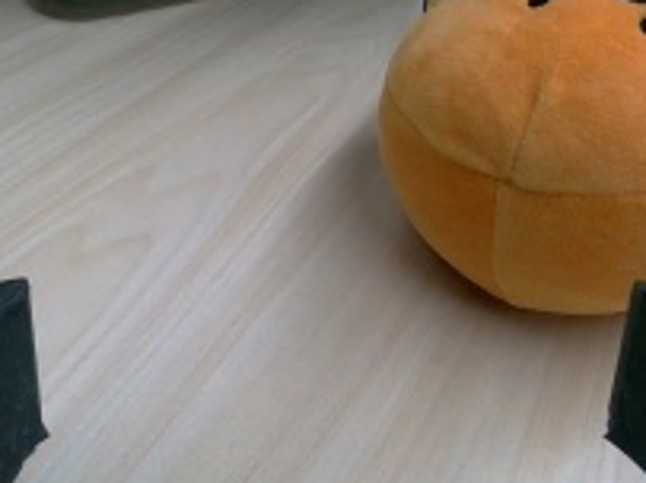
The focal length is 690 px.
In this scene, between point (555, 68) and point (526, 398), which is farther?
point (526, 398)

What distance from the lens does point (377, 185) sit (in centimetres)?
26.4

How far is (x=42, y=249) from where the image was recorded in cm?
21.7

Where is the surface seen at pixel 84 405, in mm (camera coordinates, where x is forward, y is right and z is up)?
(178, -64, -44)

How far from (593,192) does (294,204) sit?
0.111m

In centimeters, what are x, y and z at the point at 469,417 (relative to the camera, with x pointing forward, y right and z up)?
(19.4, 4.0, -4.9)

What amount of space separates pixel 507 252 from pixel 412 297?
46 millimetres

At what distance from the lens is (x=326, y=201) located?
25.4cm

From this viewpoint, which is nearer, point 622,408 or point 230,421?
point 622,408

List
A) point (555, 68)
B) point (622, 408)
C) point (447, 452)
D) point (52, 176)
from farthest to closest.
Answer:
1. point (52, 176)
2. point (447, 452)
3. point (555, 68)
4. point (622, 408)

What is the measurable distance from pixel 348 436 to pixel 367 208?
9.6 cm

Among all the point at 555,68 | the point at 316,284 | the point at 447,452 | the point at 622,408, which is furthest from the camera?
the point at 316,284

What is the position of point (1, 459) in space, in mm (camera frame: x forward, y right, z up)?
(81, -40, -27)

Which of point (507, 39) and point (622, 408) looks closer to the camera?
point (622, 408)

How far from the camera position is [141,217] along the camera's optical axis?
0.234 metres

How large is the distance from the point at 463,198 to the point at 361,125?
0.380ft

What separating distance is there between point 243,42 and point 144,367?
192 mm

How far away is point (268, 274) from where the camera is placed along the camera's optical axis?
22.3 cm

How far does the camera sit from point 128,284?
0.692 ft

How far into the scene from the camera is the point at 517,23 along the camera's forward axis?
173 millimetres

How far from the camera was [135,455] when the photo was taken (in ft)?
0.557

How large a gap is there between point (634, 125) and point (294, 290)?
0.350 ft

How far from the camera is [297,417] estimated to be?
0.609 feet
